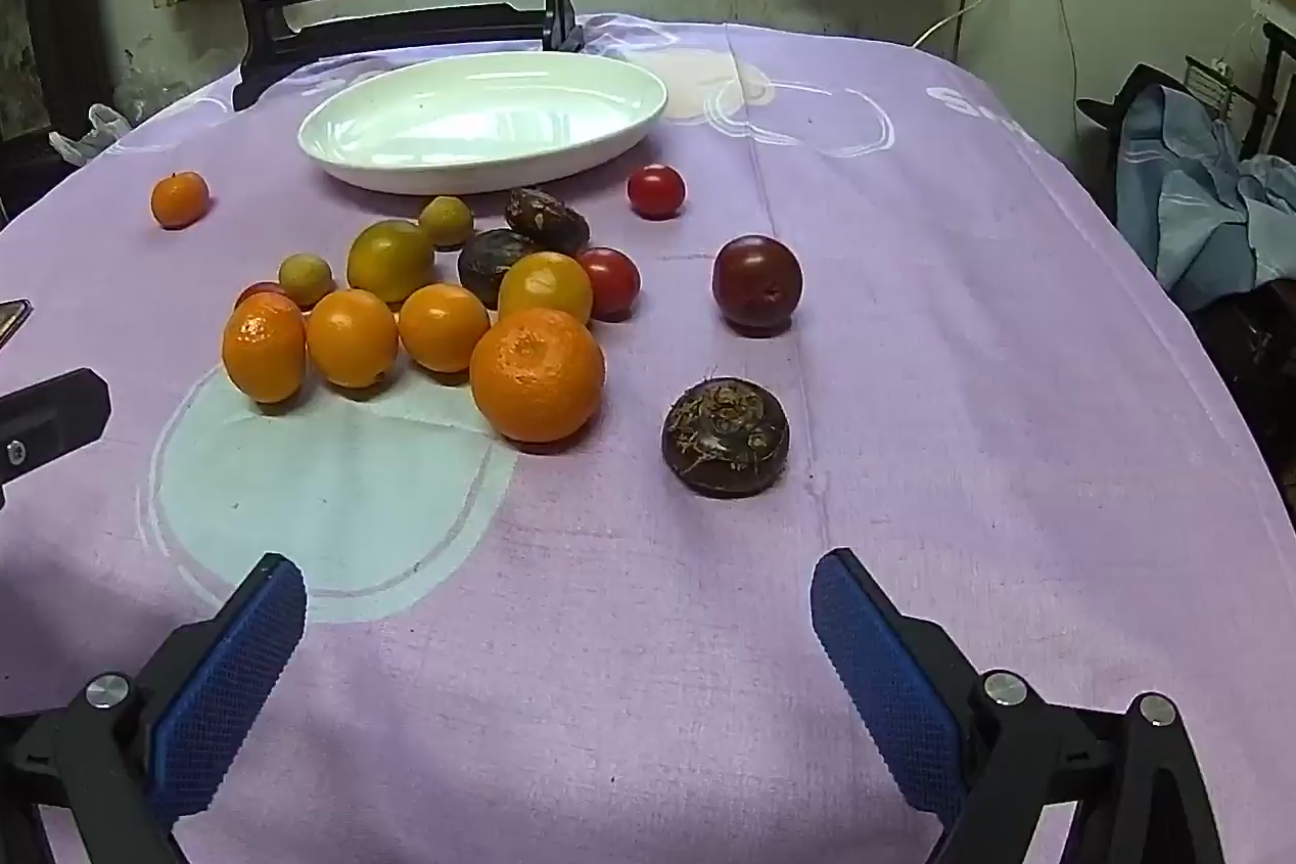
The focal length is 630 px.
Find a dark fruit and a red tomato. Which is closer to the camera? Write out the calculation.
Dark fruit: pixel (725, 438), depth ≈ 19.4 cm
Red tomato: pixel (611, 271), depth ≈ 25.9 cm
Comparison: 19.4 < 25.9
Answer: dark fruit
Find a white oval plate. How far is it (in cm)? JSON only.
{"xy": [469, 124], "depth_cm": 43.4}
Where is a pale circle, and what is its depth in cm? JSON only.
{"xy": [379, 493], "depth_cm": 20.5}
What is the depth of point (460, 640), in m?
0.165
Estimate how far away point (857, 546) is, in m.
0.175
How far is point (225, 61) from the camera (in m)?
1.226
